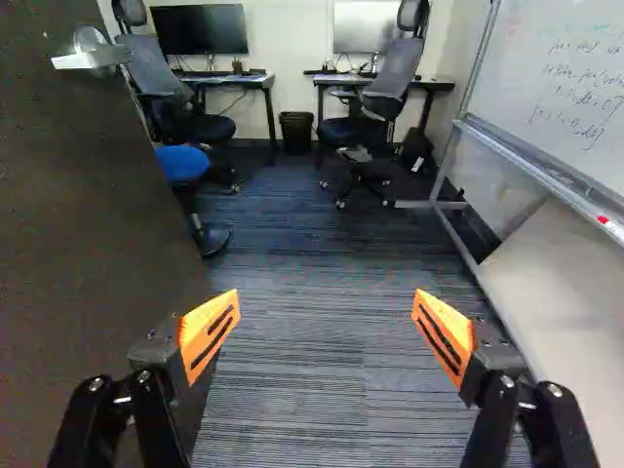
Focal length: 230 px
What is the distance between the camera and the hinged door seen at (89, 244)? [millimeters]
It's about 432mm away.

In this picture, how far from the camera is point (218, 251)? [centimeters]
138.6cm or so.

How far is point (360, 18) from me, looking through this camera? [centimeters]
About 201.2cm from the camera.

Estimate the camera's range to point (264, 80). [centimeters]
Roughly 210.4cm from the viewpoint.

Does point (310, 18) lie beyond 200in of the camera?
no

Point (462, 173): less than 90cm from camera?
no

